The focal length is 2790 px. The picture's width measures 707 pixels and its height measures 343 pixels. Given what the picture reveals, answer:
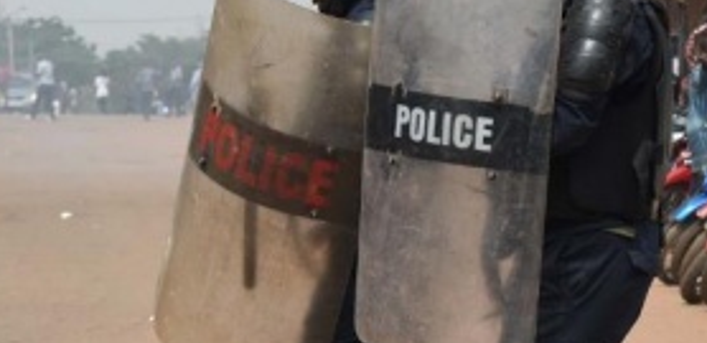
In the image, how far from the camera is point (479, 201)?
20.4 ft

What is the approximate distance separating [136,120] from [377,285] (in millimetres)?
67836

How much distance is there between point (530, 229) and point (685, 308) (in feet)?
36.2

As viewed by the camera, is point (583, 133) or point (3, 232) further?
point (3, 232)

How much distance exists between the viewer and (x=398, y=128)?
627 centimetres

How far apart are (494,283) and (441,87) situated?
454 mm

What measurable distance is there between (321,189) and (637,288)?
79 cm

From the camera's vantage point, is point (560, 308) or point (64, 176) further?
point (64, 176)

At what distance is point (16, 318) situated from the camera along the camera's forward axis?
1581 cm

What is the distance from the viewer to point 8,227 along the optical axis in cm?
2435

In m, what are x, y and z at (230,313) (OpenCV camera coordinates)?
(-0.30, 0.35, 6.77)

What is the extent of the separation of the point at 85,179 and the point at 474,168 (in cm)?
2873

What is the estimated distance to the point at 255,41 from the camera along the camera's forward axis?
6.66 m

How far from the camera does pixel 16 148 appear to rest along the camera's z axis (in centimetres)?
4790

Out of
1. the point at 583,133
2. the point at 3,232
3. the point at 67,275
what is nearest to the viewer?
the point at 583,133

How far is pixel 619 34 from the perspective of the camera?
625cm

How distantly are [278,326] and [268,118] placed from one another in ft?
1.69

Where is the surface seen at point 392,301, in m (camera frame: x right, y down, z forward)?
(0.09, 0.29, 6.31)

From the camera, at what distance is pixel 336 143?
6611mm

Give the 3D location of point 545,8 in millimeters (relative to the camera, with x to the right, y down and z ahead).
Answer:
(426, -361, 6193)

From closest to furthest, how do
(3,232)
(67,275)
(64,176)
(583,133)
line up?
(583,133), (67,275), (3,232), (64,176)

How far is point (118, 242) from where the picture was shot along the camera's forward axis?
2242 centimetres

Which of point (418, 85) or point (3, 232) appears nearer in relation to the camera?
point (418, 85)
